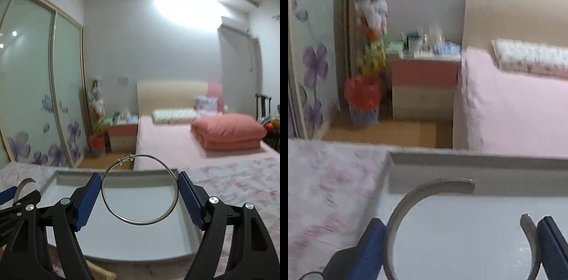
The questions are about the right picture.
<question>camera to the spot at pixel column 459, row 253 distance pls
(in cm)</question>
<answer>Roughly 21.3 centimetres from the viewpoint.</answer>
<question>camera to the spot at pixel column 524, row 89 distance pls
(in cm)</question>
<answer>Roughly 139.3 centimetres from the viewpoint.</answer>
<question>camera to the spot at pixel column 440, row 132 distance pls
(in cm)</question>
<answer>Roughly 188.0 centimetres from the viewpoint.</answer>
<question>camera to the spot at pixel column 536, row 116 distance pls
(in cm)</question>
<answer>Roughly 114.8 centimetres from the viewpoint.</answer>
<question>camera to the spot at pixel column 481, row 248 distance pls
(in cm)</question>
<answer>Roughly 21.6 centimetres from the viewpoint.</answer>
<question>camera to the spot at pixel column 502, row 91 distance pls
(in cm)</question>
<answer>Roughly 134.7 centimetres from the viewpoint.</answer>
